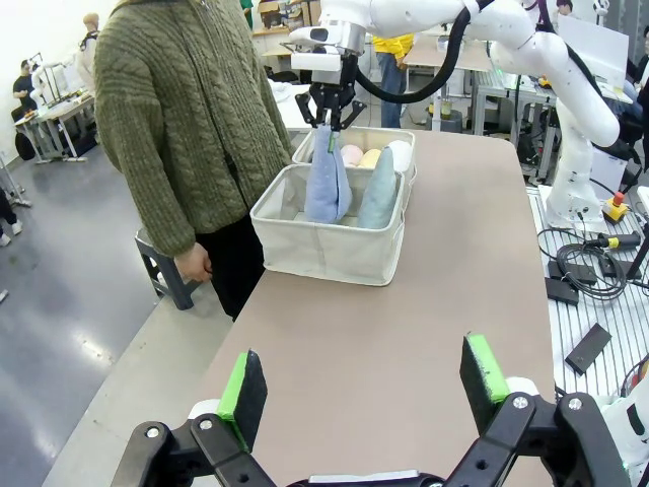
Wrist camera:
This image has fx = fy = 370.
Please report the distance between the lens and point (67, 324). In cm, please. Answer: 172.3 centimetres
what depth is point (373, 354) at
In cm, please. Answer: 61.1 centimetres
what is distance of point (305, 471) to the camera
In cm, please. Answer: 46.3 centimetres
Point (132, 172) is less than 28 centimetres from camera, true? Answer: Nope
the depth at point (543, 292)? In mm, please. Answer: 703 millimetres
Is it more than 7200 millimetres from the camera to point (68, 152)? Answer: Nope
